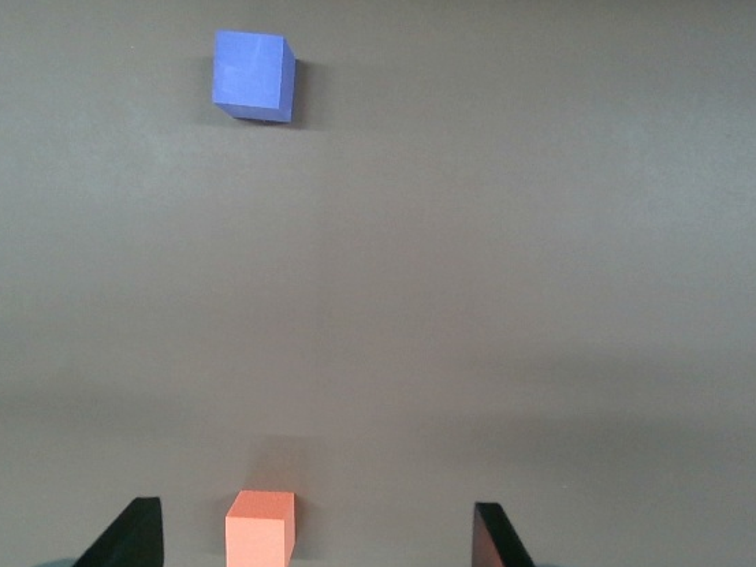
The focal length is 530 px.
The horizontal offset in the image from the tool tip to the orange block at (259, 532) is 85 mm left.
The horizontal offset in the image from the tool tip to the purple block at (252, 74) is 77 mm left.
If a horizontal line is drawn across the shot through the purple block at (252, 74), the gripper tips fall below it.
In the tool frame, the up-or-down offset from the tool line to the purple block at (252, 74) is 235 mm up.
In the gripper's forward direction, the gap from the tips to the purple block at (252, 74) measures 318 mm.
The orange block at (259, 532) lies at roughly 531 mm from the camera.
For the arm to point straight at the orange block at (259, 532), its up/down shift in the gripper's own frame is 197 mm down.
